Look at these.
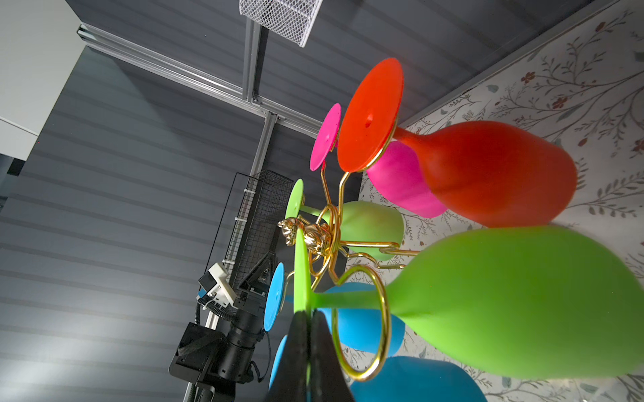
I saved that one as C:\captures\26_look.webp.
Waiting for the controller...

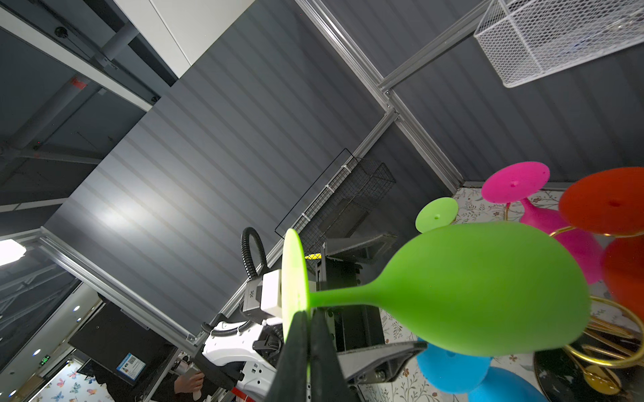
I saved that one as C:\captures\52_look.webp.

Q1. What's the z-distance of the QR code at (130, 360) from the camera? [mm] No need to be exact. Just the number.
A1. 718

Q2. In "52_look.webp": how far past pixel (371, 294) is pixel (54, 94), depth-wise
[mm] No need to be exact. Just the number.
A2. 1862

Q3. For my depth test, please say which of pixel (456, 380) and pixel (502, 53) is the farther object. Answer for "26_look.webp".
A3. pixel (502, 53)

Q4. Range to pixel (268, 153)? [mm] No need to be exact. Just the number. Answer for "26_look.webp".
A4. 785

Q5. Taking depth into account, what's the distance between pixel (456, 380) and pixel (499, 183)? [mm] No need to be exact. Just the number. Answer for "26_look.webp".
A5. 164

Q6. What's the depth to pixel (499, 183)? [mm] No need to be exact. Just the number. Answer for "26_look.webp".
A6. 177

